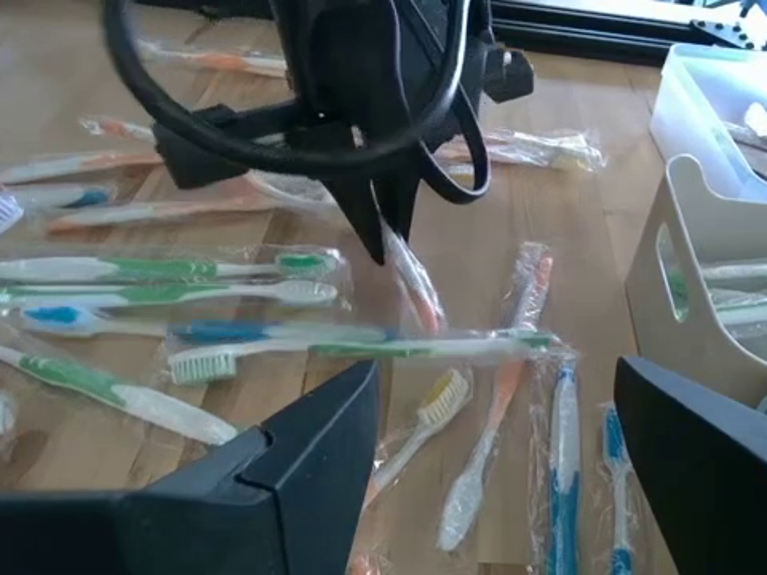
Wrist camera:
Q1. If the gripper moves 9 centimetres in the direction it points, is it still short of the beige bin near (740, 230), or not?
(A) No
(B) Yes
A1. (B) Yes

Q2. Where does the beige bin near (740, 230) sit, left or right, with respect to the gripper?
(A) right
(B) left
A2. (A) right

